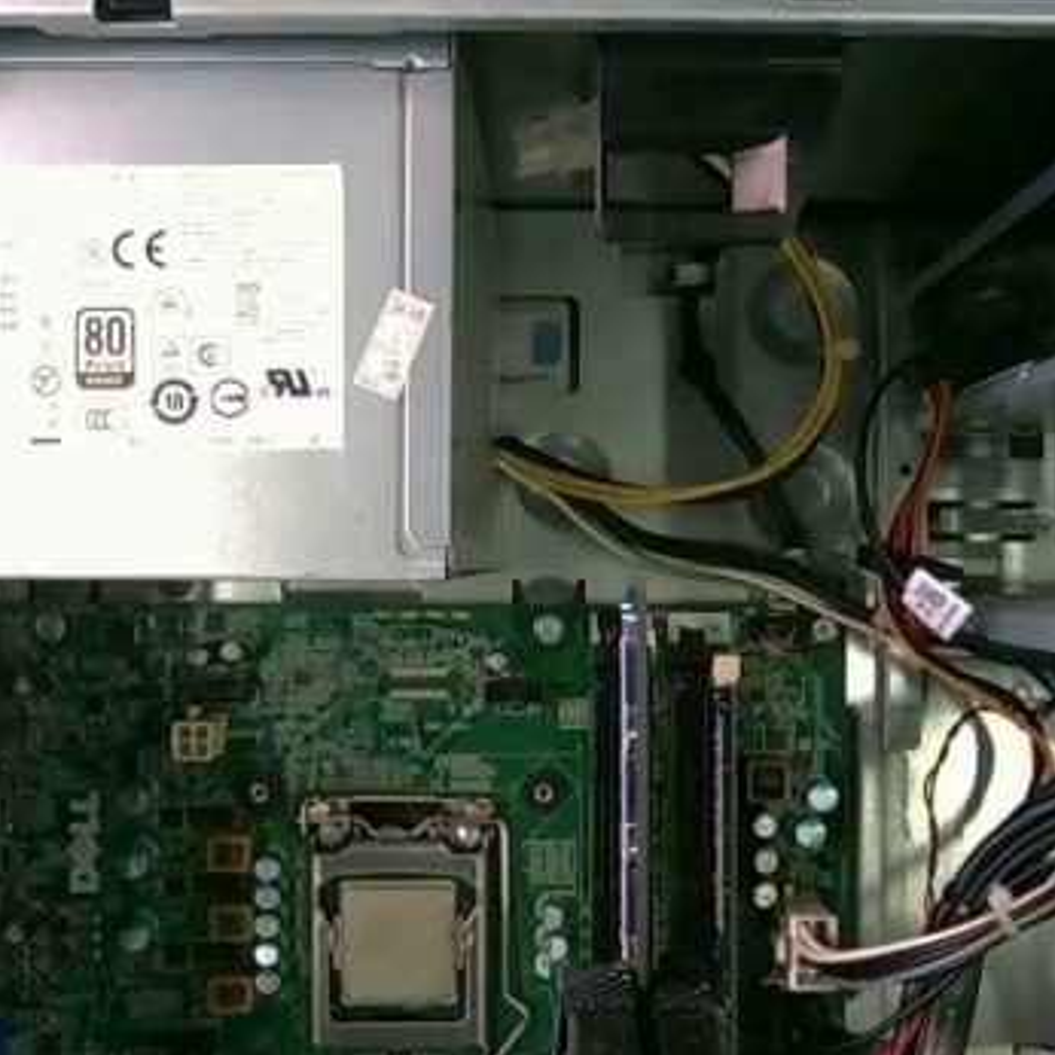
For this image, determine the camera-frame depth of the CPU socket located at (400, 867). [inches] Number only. 12.3
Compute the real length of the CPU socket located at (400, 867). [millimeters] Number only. 64
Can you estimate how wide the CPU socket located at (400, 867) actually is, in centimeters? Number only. 4.5
